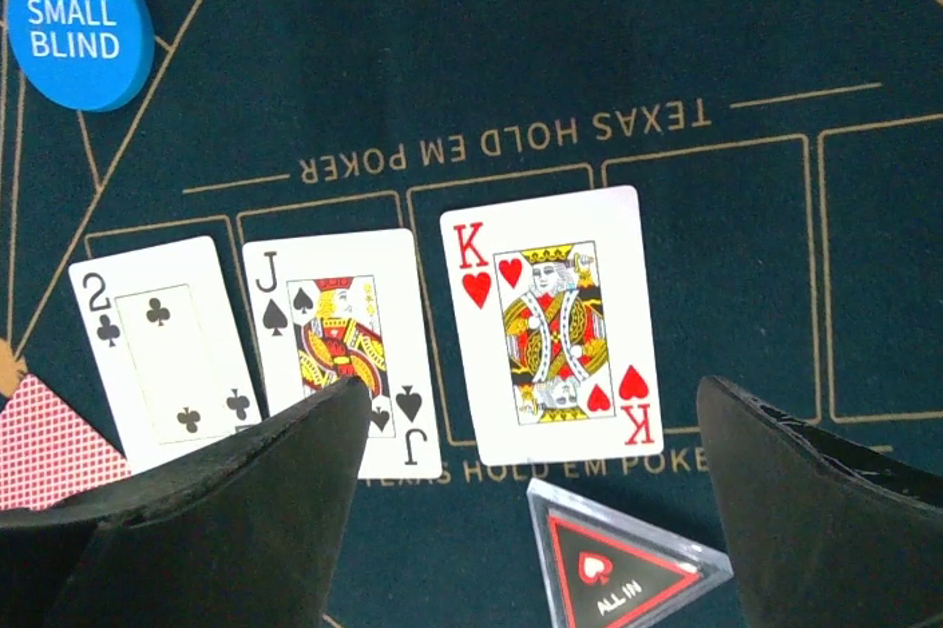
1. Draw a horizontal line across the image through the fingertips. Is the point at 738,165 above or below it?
The point at 738,165 appears above the fingertips in the image.
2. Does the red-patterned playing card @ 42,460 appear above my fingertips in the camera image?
No.
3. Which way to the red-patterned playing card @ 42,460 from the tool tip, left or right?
Pretty sure it's left.
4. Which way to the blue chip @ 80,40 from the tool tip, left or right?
Pretty sure it's left.
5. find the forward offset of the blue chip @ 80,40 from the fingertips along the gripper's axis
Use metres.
Approximately 0.110 metres.
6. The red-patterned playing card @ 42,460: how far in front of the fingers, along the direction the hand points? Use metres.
The red-patterned playing card @ 42,460 is 0.023 metres ahead.
